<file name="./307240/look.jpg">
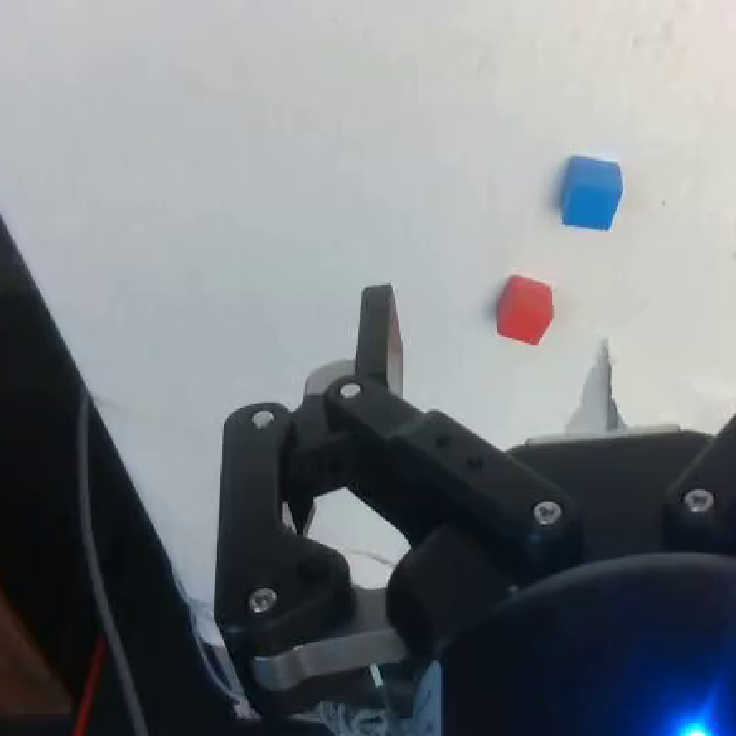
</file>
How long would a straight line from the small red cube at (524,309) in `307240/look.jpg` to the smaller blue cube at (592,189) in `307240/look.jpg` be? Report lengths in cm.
Around 9.3 cm.
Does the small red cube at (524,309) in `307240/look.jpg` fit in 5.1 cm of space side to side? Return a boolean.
True
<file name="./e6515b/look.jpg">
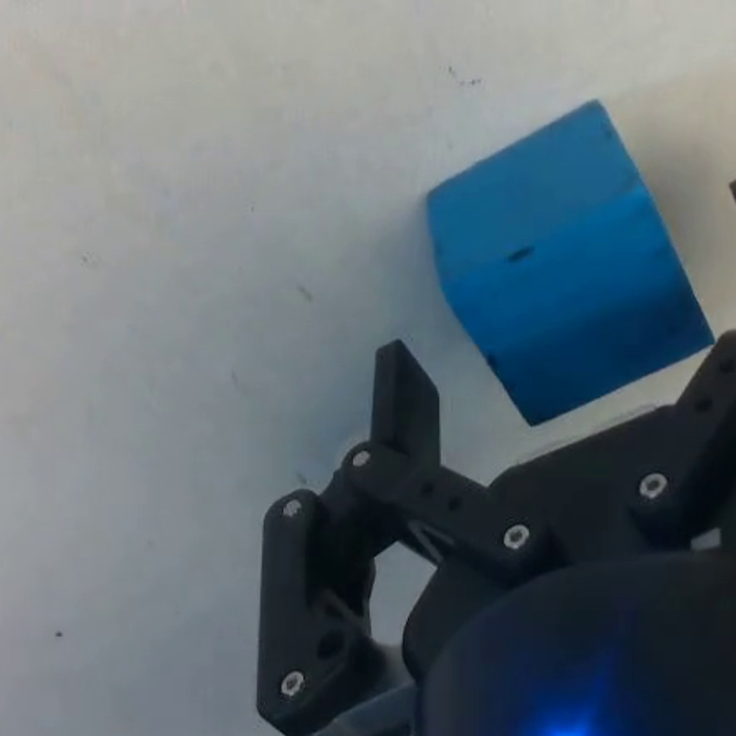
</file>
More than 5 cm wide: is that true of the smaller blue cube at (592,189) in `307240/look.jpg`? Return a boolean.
False
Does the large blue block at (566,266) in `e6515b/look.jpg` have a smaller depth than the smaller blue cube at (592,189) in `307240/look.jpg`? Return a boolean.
True
